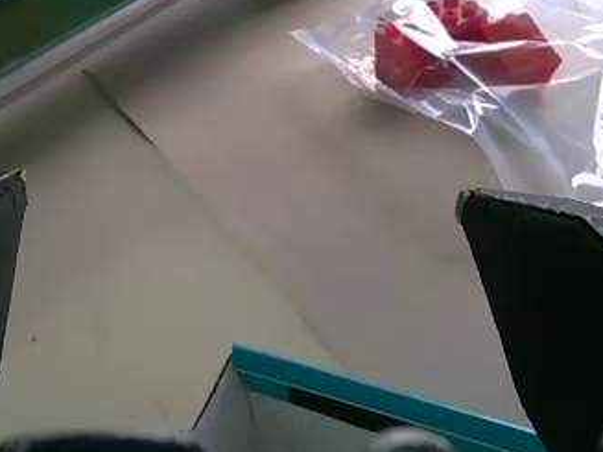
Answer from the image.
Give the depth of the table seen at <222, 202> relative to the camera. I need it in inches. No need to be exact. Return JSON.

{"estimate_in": 15}

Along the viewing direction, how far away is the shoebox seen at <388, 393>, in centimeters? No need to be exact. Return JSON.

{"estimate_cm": 20}

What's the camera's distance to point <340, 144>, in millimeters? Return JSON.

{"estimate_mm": 399}

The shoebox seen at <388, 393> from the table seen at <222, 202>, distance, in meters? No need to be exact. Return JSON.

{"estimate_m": 0.20}

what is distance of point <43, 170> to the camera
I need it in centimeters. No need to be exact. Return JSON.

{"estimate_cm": 41}

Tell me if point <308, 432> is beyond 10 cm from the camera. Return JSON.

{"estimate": true}

